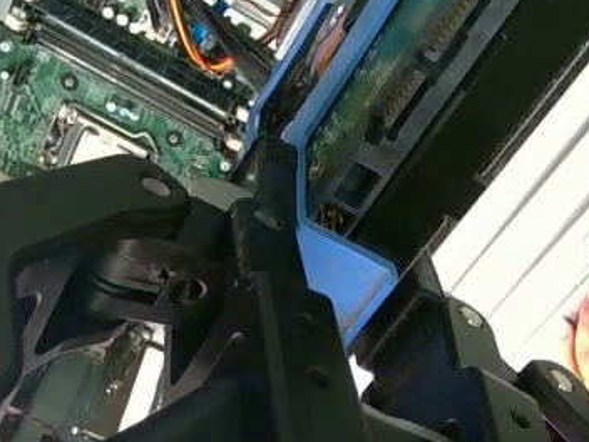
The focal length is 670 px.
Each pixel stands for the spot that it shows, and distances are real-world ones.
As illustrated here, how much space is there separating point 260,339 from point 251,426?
0.012 meters

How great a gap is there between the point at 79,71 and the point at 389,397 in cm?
36.0

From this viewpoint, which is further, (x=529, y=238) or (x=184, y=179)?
(x=529, y=238)

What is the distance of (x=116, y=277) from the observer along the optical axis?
11.2 centimetres

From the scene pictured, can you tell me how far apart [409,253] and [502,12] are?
4.7cm

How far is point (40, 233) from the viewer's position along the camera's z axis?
0.293 feet

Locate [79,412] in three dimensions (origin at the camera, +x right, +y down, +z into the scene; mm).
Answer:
(-142, 127, 433)

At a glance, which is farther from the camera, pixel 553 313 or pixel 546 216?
pixel 553 313

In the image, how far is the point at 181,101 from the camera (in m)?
0.428

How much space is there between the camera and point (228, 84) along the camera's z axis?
1.375 feet

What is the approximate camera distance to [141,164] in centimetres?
11.7

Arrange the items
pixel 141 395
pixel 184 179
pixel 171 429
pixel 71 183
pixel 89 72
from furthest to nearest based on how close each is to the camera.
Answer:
pixel 141 395
pixel 184 179
pixel 89 72
pixel 71 183
pixel 171 429

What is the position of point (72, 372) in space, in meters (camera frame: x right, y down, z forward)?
(-0.156, 0.106, 0.461)

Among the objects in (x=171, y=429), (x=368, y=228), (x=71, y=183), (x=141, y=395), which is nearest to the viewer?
(x=171, y=429)

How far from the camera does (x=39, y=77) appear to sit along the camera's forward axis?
0.431 metres

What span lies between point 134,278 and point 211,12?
27.6cm

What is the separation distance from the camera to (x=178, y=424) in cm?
7.7

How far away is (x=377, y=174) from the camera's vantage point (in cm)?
13.0

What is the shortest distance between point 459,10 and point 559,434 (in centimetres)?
7.5

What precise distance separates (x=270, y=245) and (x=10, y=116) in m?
0.386

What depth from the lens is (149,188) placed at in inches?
4.47

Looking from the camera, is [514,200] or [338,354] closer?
[338,354]

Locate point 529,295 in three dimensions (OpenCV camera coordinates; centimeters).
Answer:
(18.4, 5.8, 51.9)
